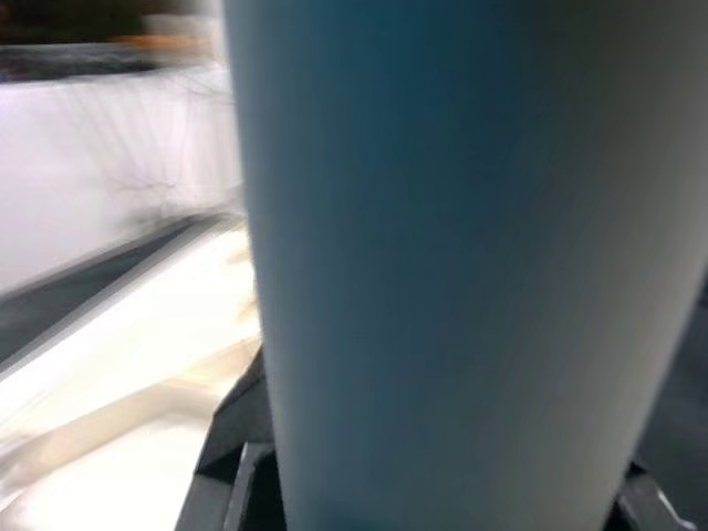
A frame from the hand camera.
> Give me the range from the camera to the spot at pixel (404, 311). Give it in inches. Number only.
2.4
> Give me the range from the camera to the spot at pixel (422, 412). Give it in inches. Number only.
2.5
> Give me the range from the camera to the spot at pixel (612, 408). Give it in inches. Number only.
2.3
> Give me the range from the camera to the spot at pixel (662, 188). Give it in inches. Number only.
2.1
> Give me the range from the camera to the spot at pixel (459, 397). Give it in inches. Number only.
2.4
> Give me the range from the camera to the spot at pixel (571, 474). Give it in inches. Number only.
2.5
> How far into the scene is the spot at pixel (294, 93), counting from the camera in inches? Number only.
2.4
